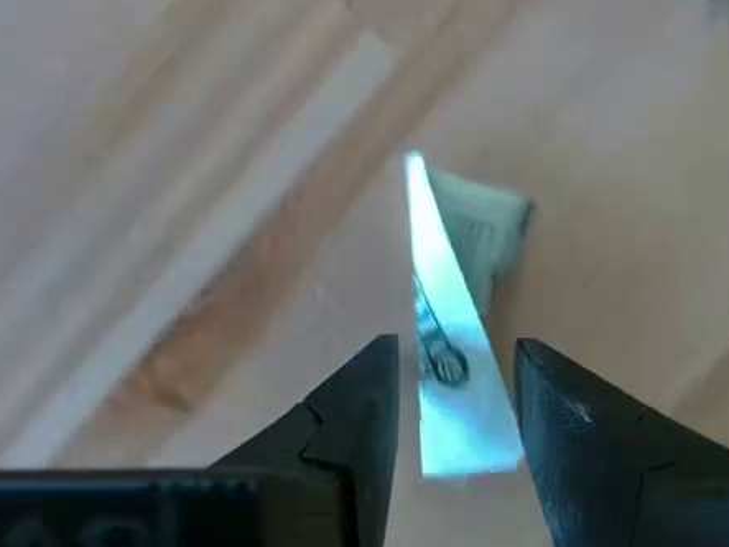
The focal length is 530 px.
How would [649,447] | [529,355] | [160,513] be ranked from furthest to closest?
[529,355], [649,447], [160,513]

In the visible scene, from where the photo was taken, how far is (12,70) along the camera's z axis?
0.11m

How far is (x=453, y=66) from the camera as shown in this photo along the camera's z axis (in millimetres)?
104

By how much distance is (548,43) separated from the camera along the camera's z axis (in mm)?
103

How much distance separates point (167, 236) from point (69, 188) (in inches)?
0.79

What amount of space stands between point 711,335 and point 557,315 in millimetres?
36

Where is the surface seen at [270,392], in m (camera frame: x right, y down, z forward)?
(-0.019, 0.025, 0.113)

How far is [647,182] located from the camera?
10.6 cm

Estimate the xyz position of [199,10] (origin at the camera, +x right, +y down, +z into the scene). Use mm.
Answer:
(-31, -50, 104)

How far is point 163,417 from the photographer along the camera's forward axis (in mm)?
114

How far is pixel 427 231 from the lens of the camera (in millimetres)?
101

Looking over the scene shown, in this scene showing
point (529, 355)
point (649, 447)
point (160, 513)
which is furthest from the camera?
point (529, 355)

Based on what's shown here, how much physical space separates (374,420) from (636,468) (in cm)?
3.5

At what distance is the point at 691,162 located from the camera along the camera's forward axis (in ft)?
0.34

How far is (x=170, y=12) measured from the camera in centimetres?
10.4

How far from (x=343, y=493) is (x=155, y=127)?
7.9 cm

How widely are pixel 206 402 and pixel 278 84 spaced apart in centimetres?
6.5

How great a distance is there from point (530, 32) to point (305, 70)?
0.04 metres

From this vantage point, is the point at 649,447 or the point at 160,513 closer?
the point at 160,513

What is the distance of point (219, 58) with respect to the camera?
0.10 meters

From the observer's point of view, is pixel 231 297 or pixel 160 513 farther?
pixel 231 297

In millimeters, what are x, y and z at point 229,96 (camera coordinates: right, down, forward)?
(-26, -34, 105)

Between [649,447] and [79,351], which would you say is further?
[79,351]
